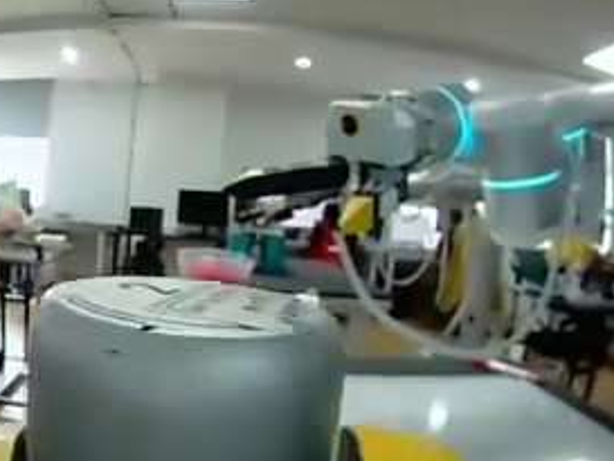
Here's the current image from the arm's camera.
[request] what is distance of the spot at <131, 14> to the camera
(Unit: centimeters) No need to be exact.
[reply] 357
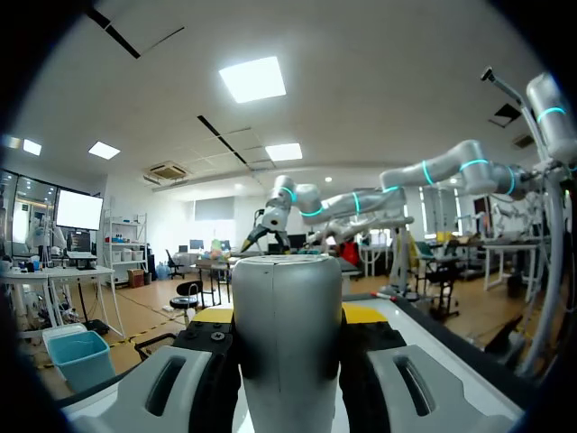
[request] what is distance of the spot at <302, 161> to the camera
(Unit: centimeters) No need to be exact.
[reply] 382
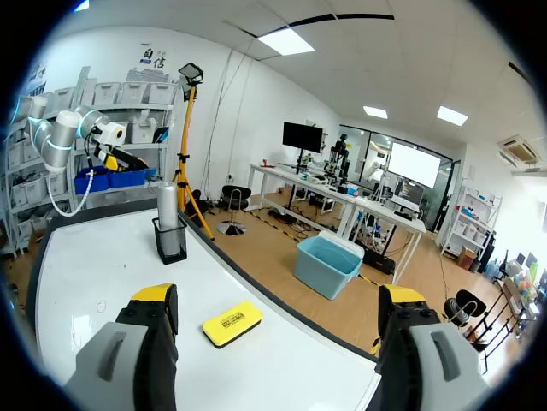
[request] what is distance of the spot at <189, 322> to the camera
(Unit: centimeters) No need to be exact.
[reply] 26
